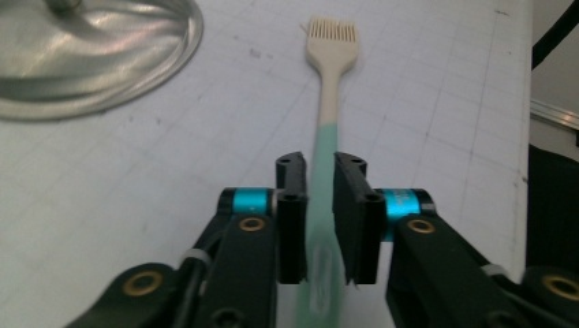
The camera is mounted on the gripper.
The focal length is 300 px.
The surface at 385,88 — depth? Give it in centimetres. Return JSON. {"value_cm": 17.7}
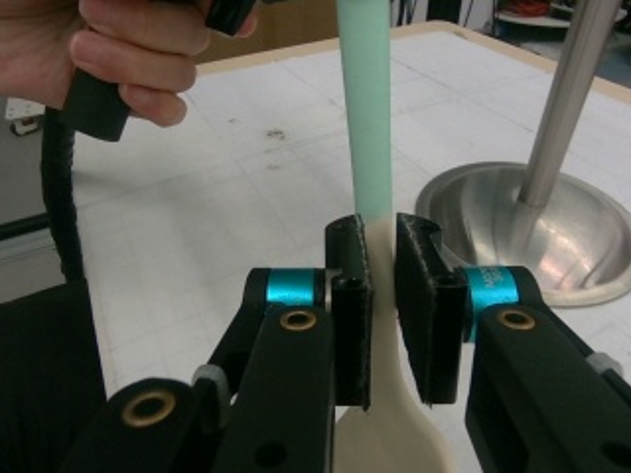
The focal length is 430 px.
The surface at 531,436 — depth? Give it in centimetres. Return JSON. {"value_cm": 4.9}
